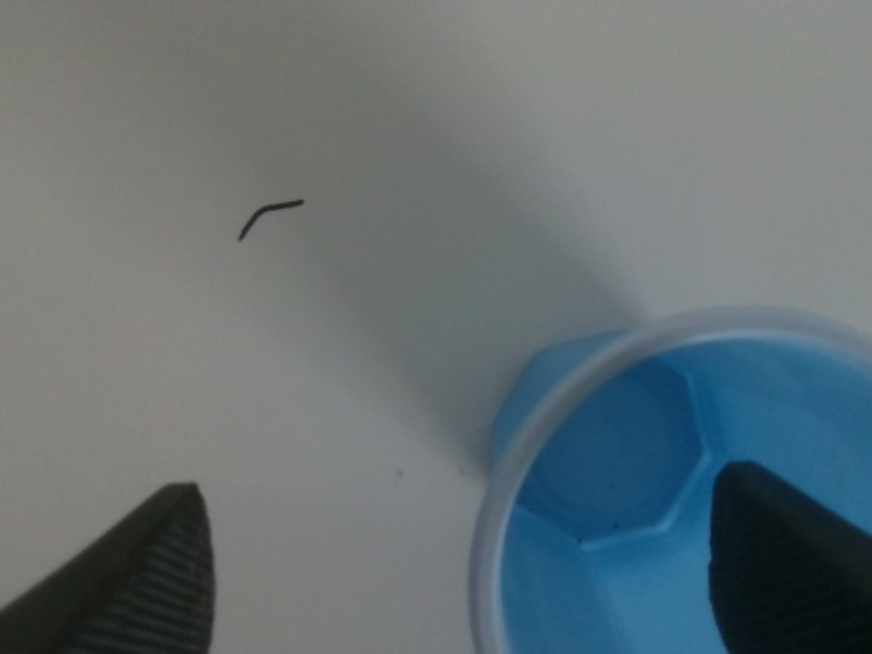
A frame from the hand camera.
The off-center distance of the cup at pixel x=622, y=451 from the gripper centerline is 36 mm right.
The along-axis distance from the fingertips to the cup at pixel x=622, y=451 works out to 62 mm.
